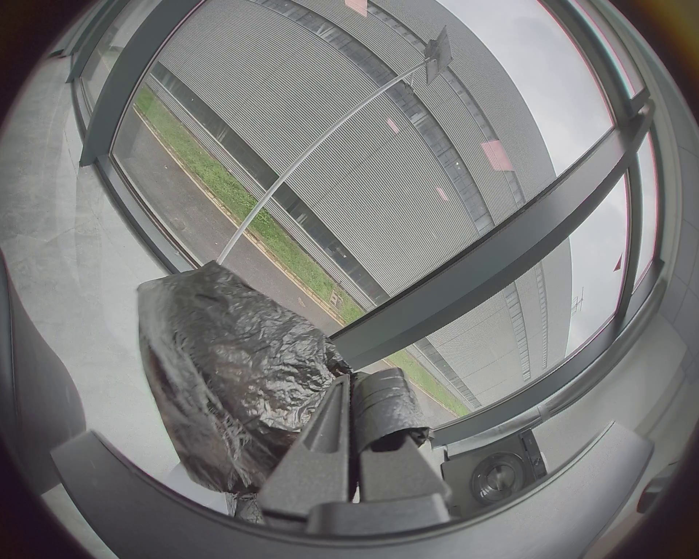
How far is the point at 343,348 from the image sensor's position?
2.181ft

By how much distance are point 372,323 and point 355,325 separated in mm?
93

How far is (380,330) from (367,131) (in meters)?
0.696

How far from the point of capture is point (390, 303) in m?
0.670

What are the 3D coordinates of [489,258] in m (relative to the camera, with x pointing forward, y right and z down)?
(0.468, 0.409, -0.064)

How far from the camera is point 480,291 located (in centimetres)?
44.5

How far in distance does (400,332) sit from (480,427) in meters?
1.518

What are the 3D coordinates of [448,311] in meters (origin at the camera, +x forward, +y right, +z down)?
(0.481, 0.275, 0.084)

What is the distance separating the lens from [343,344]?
2.231 feet

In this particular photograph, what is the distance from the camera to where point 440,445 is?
4.002 ft

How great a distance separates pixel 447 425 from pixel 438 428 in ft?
0.301

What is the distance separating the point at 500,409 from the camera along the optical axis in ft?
3.525

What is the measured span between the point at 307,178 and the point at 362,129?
0.892 ft

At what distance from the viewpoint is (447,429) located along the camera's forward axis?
4.158ft

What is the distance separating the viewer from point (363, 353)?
583mm

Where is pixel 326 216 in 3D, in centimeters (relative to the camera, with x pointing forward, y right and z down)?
(71.9, -8.9, -25.3)

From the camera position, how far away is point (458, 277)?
1.688 ft

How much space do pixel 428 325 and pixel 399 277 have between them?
301 mm

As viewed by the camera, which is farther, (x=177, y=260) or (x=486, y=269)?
(x=177, y=260)
